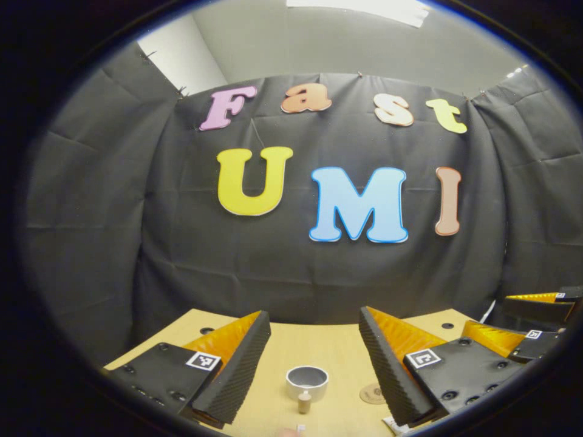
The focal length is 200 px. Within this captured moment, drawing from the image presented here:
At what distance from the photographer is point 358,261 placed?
0.585 metres

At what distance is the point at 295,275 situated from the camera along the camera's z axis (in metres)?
0.620

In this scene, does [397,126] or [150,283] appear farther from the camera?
[150,283]

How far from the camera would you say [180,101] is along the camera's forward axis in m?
0.685

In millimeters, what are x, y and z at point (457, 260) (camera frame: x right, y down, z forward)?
(641, 182, 534)

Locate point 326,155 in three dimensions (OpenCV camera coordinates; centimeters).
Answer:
(11.2, -24.1, 60.8)

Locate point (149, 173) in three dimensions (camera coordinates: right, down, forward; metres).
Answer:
(-0.648, -0.232, 0.683)

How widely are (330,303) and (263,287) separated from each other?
0.792 ft

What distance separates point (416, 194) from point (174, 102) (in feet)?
3.768

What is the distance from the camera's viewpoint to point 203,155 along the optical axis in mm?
668

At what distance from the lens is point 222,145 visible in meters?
0.659

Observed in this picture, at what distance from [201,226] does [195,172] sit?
238mm

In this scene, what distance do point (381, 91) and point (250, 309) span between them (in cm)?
107.7

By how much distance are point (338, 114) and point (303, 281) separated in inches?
26.87

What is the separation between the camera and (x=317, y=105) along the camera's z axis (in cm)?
60.4

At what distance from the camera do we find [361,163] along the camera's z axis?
0.589 meters

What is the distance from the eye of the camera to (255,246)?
25.08 inches

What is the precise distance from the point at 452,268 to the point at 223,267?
2.860 feet

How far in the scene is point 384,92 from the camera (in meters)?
0.545
